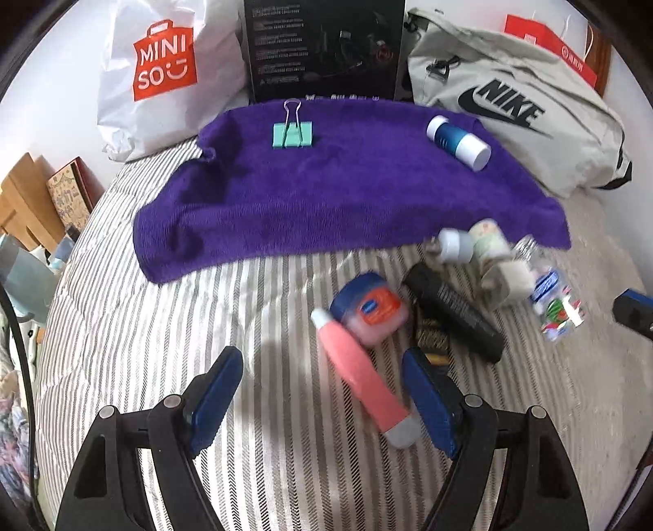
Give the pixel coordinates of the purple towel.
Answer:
(327, 196)

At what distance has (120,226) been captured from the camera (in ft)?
0.641

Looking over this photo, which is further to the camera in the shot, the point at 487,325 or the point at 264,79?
the point at 264,79

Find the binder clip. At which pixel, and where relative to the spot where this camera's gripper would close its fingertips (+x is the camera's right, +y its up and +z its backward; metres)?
(293, 133), offset (-0.031, 0.191, -0.097)

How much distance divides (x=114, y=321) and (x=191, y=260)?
8.3cm

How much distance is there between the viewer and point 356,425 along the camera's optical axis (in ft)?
0.369

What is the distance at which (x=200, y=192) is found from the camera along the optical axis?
0.551 ft

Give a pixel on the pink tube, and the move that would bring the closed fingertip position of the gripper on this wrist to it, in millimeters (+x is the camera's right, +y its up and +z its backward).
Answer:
[359, 376], offset (18, -11, 14)

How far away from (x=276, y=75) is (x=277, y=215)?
0.894ft

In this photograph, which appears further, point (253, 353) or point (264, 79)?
point (264, 79)

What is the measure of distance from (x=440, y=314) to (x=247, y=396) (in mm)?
114

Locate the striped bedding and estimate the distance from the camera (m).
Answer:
(163, 327), 0.140 m

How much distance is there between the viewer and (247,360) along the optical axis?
131 mm

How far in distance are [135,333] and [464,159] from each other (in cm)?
34.0

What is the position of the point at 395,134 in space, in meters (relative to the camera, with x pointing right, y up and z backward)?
(0.087, 0.177, -0.253)

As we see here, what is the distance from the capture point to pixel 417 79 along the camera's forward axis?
0.260 m

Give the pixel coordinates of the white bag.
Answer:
[163,61]

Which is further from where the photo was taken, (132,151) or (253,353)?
(132,151)

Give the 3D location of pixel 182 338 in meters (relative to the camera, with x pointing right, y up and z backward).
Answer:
(-0.088, -0.035, -0.137)

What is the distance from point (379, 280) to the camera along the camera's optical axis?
135mm

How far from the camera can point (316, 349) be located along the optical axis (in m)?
0.135

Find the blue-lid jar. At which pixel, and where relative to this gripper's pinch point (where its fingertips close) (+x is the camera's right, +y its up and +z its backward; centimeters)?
(369,309), offset (2.4, 2.2, 0.4)

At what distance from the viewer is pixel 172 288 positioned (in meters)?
0.156
